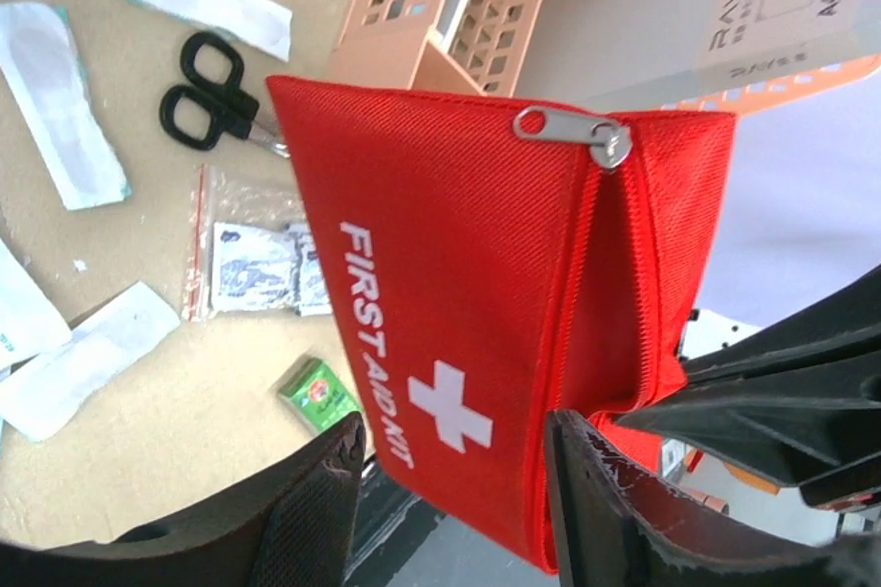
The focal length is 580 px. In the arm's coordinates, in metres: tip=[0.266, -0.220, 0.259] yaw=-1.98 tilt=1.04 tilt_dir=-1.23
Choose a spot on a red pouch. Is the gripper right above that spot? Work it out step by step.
Red pouch: pixel (513, 256)
Where the gripper would land: (117, 314)
Offset right in the image ≈ 0.016 m
Offset up in the image ≈ 0.042 m
Image right, in the arm's axes = (cos(yaw), sin(yaw)) = (cos(-1.98), sin(-1.98)) = (-0.398, -0.917)
Image up, in the arm's axes = (-sin(yaw), cos(yaw)) = (0.917, -0.398)
Move = offset right * image right + offset up * image up = 0.016 * (-0.398, -0.917) + 0.042 * (0.917, -0.398) = (0.032, -0.031) m
Goal = tip + move = (0.266, -0.220) + (0.032, -0.031) = (0.298, -0.251) m
Distance to move = sqrt(0.032^2 + (-0.031)^2) = 0.045 m
Lined up (within 0.02 m)? 0.045 >= 0.02, so no
